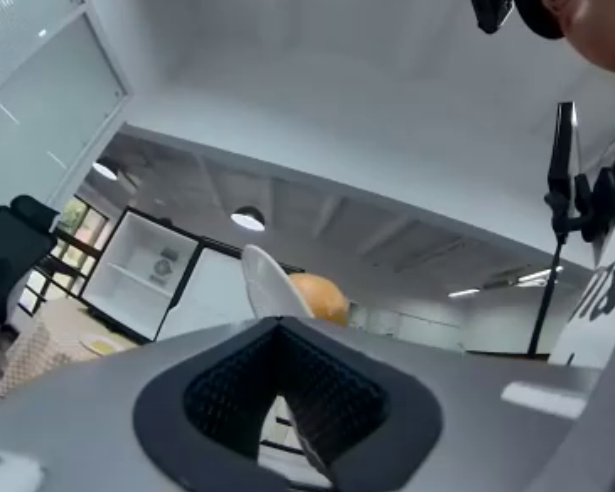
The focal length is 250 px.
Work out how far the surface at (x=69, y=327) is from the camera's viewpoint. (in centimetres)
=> 60.8 cm
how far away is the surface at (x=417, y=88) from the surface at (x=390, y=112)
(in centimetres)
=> 57.8 cm
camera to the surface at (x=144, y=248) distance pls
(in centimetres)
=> 108.4 cm
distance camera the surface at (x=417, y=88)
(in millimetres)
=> 2416 mm
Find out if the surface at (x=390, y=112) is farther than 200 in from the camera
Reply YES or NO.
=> NO
